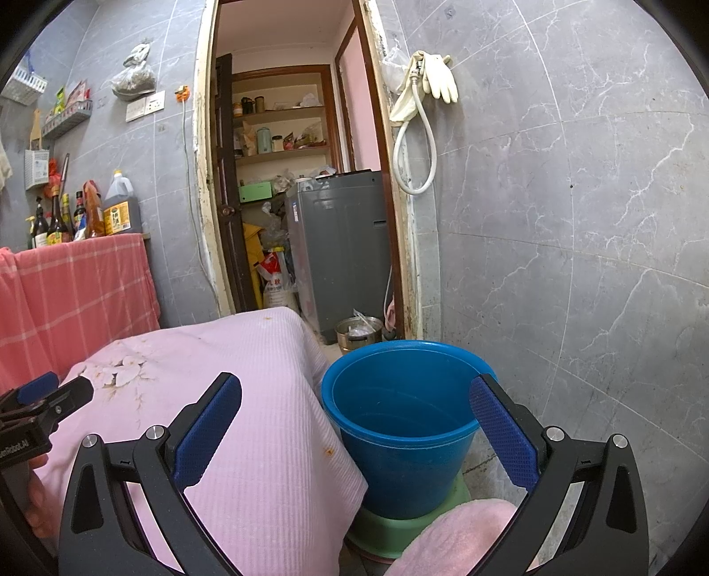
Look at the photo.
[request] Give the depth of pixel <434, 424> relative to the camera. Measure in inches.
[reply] Roughly 20 inches.
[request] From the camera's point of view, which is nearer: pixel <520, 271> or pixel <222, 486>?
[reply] Pixel <222, 486>, it seems.
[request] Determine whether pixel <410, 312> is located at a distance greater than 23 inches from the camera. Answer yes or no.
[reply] yes
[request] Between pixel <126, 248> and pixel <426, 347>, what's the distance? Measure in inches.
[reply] Around 32 inches, point to point.
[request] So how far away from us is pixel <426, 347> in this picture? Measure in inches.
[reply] Pixel <426, 347> sits about 20 inches away.
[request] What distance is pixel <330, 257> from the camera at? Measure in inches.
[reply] Depth: 52 inches.
